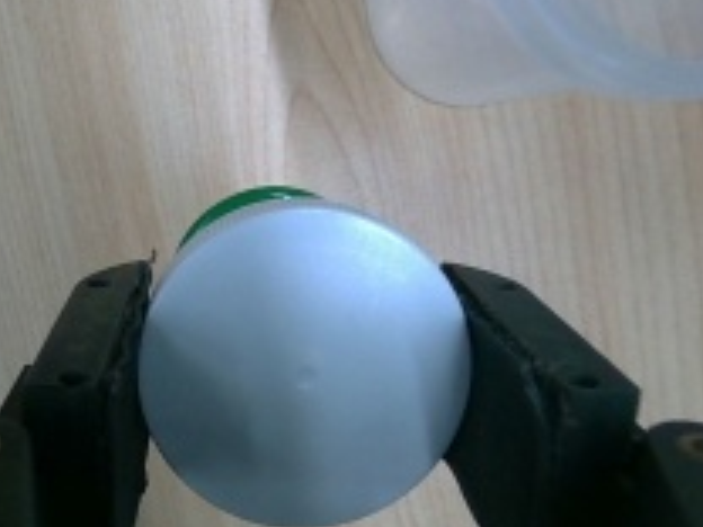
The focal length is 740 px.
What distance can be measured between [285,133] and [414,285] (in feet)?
0.42

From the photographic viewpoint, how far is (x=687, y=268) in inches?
9.39

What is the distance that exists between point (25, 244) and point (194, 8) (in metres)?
0.08

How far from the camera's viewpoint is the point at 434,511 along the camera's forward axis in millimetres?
234

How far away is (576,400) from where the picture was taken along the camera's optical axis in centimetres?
7.5

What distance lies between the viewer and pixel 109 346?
77mm

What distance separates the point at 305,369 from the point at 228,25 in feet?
0.46

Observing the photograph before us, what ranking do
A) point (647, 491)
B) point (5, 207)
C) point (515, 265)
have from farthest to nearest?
point (515, 265)
point (5, 207)
point (647, 491)

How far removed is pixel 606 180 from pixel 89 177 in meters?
0.15

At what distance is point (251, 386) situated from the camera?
0.283 feet

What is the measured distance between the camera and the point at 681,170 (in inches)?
9.19

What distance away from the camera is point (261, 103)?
20.6 cm

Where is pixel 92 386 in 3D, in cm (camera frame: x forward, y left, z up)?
(6.9, 2.5, -1.2)

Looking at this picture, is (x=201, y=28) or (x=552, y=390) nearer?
(x=552, y=390)

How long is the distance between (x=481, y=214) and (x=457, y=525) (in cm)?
9.7

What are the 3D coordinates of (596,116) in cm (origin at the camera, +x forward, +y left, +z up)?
(22.6, -6.9, 4.2)

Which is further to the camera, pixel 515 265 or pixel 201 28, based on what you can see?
pixel 515 265

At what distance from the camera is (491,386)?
0.288 feet

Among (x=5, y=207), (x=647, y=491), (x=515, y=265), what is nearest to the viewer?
(x=647, y=491)

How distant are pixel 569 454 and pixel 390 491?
0.081ft

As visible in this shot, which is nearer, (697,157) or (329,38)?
(329,38)

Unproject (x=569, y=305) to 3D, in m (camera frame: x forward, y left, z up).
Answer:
(0.232, -0.063, -0.013)

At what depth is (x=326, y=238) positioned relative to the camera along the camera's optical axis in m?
0.09
